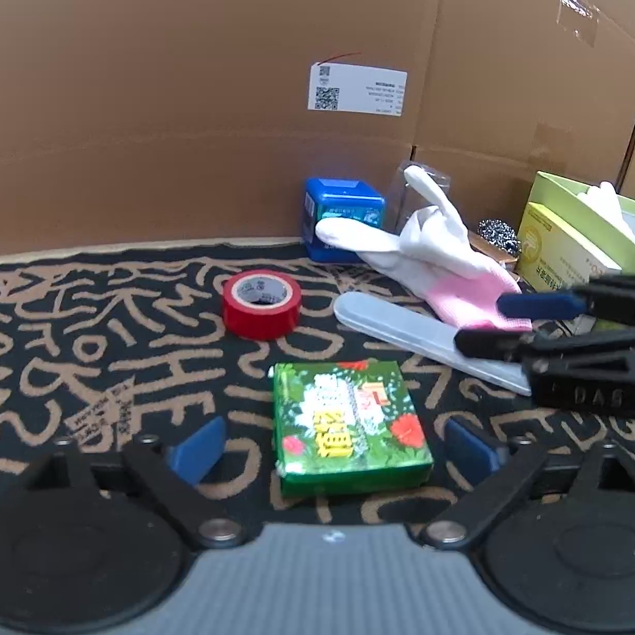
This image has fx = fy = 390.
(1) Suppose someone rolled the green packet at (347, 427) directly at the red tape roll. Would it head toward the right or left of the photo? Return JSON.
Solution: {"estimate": "left"}
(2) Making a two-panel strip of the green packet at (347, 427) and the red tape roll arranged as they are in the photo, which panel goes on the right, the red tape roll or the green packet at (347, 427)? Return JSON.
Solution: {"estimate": "the green packet"}
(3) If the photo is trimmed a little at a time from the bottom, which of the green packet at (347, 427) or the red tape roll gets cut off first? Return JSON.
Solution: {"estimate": "the green packet"}
